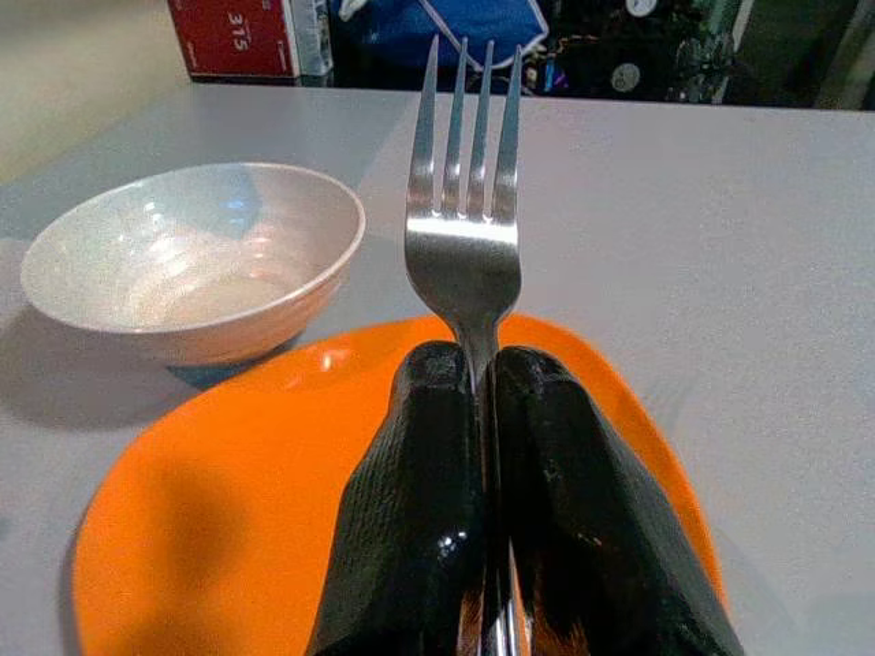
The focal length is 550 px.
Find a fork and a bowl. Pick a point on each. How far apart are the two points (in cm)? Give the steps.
Fork: pixel (460, 249), depth ~ 11.9 cm
Bowl: pixel (201, 265), depth ~ 31.2 cm
Gap across the image ~ 14.1 cm
Depth gap = 31.2 - 11.9 = 19.3 cm
Distance = sqrt(gap across the image**2 + depth gap**2) = sqrt(14.1**2 + 19.3**2) = 23.9 cm
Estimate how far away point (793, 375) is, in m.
0.266
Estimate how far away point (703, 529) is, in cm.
19.6
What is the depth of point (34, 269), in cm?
25.0
